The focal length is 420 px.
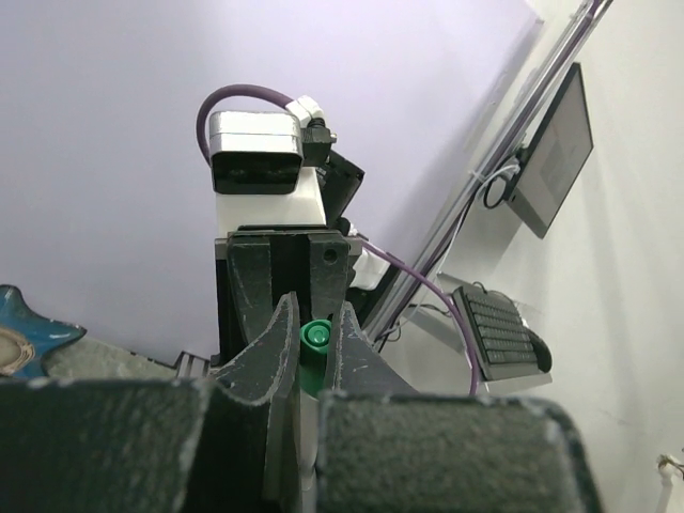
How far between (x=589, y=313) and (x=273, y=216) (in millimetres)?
1066

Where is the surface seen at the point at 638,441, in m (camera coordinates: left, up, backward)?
(-0.905, -0.555, -1.256)

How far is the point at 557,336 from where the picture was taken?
1.043 meters

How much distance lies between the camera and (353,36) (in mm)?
664

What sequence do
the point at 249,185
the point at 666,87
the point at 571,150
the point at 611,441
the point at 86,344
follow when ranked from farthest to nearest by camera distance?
the point at 611,441, the point at 666,87, the point at 571,150, the point at 86,344, the point at 249,185

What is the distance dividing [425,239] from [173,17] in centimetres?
54.4

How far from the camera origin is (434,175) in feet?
2.553

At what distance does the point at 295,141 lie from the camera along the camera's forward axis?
0.619 feet

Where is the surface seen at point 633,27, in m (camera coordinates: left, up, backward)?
(-0.563, 0.446, -0.797)

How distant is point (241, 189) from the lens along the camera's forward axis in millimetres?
207

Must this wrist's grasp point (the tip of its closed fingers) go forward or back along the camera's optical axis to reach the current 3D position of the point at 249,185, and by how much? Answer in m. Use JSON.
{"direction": "forward", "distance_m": 0.055}

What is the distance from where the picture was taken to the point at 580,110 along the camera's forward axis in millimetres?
652

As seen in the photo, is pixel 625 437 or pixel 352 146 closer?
pixel 352 146

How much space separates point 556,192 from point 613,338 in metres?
0.573

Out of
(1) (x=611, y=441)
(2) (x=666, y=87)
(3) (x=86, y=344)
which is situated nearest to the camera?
(3) (x=86, y=344)

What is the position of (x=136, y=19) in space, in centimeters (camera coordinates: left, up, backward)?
(28.8, 33.8, -58.3)

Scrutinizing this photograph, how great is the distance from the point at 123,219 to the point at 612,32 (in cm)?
95.5

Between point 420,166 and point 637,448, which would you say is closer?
point 420,166

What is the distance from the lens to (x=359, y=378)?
80 mm

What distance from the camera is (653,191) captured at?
949mm

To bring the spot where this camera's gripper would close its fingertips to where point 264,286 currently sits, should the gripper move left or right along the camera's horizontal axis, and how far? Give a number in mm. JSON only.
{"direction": "left", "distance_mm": 31}

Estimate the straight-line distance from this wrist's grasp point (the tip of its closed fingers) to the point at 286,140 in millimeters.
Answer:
82

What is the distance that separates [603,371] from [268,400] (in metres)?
1.312

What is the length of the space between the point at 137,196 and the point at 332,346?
2.160ft

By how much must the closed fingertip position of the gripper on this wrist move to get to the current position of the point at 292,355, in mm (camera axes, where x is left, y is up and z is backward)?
(5, -4, 56)

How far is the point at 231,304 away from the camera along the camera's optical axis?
0.219 m

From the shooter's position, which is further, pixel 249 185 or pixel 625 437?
pixel 625 437
